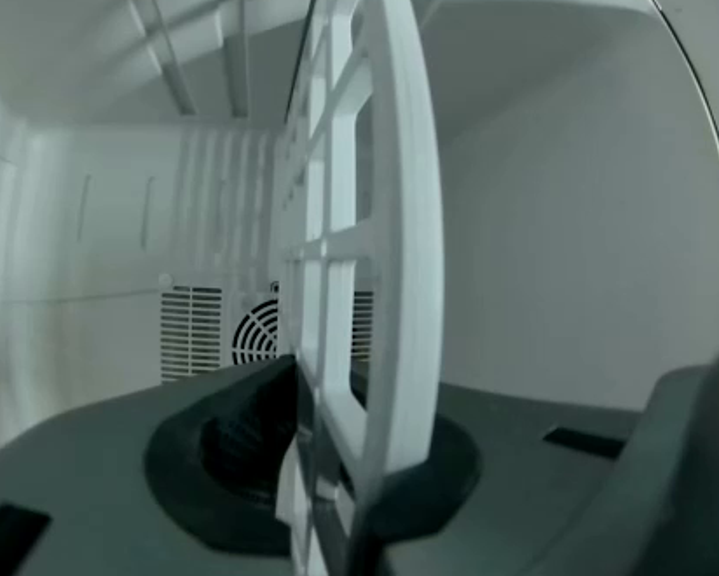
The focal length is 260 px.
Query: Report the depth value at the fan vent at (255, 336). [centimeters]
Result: 18.8
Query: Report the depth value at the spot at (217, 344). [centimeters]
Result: 18.0
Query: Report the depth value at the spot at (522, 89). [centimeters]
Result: 12.9
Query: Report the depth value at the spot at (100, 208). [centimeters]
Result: 13.2
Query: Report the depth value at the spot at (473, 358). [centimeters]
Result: 21.1
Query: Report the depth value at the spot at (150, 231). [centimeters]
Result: 15.0
